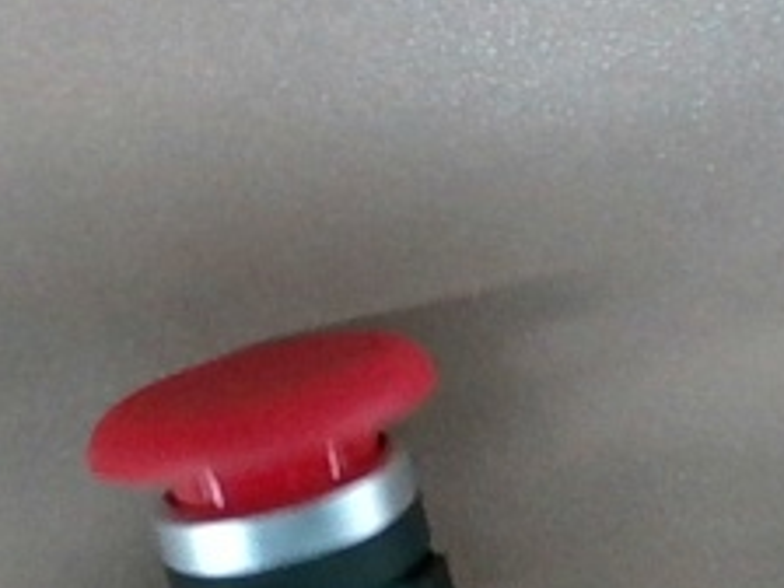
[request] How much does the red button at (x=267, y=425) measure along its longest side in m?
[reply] around 0.037 metres
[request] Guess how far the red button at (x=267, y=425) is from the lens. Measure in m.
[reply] Approximately 0.141 metres.
